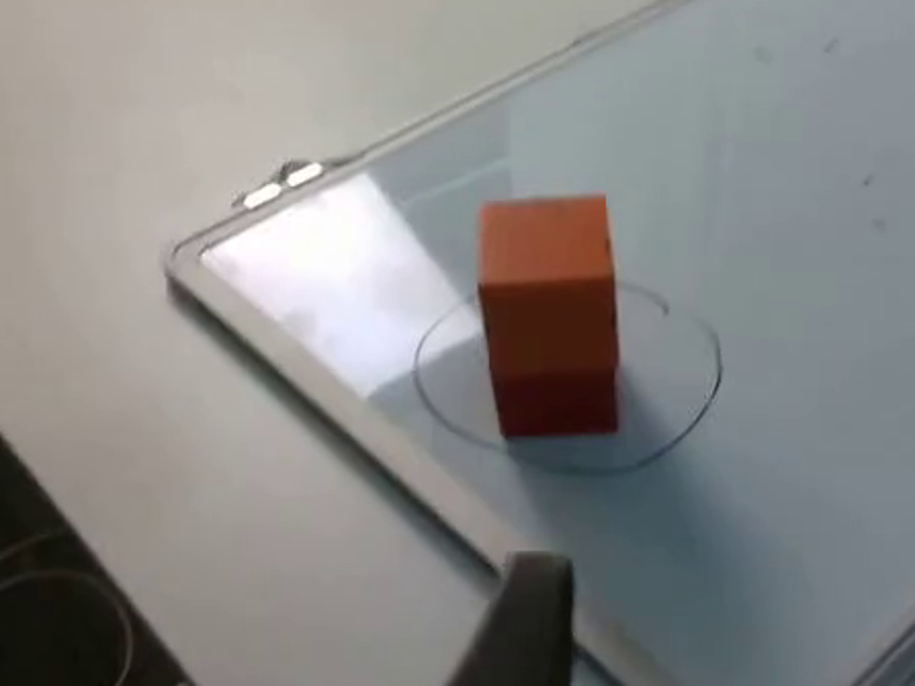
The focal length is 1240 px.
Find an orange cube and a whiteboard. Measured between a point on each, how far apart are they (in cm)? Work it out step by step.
Orange cube: pixel (547, 291), depth ≈ 45.1 cm
Whiteboard: pixel (889, 154), depth ≈ 65.5 cm
Offset in the image plane ≈ 19.5 cm
Depth offset = 65.5 - 45.1 = 20.4 cm
Straight-line distance = √(offset in the image plane² + depth offset²) = √(19.5² + 20.4²) = 28.2 cm
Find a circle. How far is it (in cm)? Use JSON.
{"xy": [670, 373], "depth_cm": 54.4}
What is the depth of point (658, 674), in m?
0.437
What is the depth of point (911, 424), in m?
0.516
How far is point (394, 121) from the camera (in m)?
0.714
